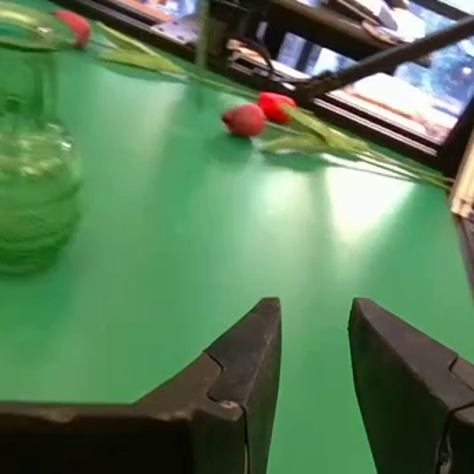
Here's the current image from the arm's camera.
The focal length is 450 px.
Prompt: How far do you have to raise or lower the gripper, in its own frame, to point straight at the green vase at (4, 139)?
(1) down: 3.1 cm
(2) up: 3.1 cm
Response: 2

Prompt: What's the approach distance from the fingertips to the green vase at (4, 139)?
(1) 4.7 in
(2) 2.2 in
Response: 1

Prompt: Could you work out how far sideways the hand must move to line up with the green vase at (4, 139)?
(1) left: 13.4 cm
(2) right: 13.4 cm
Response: 1

